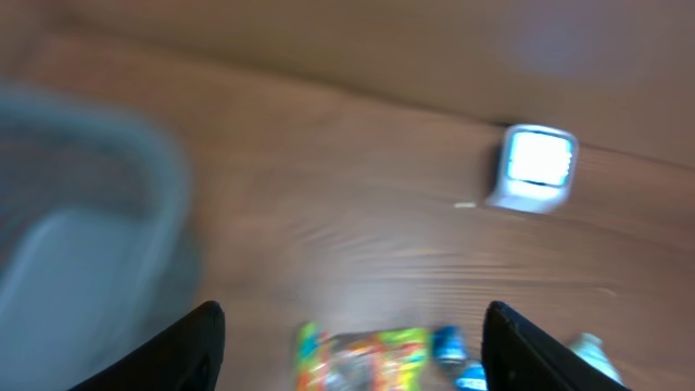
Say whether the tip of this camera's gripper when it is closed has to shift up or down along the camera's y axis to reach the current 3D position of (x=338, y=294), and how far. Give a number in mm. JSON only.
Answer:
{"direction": "down", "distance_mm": 109}

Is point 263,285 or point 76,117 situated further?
point 76,117

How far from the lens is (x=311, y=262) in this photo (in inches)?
20.62

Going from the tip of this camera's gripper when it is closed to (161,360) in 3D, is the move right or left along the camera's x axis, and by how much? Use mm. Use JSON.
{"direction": "left", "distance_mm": 36}

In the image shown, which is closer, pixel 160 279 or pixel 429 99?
pixel 160 279

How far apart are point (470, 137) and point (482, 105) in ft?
0.19

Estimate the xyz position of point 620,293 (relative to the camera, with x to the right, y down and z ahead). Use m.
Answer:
(0.449, 0.160, 0.577)

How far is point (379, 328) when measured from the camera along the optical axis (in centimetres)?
50.7

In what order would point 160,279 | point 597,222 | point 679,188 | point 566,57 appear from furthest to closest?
point 679,188
point 597,222
point 566,57
point 160,279

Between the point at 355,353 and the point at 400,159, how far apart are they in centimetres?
31.3

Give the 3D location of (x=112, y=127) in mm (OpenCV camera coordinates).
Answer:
(-370, -108, 545)

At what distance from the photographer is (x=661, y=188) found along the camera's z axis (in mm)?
657

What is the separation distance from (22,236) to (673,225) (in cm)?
102.0

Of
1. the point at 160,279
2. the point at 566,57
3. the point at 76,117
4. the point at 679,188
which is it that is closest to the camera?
the point at 160,279

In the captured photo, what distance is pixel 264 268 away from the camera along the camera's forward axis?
20.11 inches

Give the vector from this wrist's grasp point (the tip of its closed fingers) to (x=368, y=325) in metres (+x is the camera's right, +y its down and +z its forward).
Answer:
(0.028, 0.151, 0.411)

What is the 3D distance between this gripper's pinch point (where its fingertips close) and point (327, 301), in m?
0.43

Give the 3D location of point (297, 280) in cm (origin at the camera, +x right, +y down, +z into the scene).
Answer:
(-7.6, 12.2, 51.2)

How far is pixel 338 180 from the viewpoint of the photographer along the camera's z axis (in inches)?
22.49

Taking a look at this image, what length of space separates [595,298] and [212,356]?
0.66 meters

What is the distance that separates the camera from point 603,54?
1.568 feet

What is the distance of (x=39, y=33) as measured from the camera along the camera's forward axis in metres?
0.58

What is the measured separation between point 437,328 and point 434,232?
14.4 cm

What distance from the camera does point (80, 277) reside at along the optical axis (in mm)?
450

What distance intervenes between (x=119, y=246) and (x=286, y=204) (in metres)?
0.23

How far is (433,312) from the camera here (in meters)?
0.53
